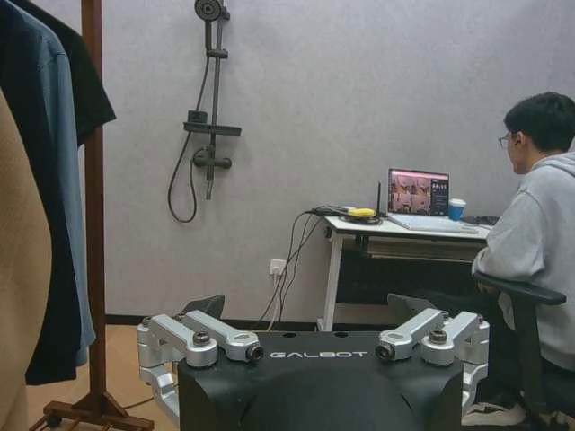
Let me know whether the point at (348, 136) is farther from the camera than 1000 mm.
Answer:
Yes.
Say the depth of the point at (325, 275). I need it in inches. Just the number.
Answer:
80.0
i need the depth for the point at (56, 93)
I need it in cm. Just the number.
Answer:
59.7
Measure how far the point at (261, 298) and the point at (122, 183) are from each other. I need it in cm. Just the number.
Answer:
98.3
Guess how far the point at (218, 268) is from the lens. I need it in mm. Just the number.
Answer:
1983
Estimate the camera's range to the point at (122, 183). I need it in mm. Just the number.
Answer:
1851
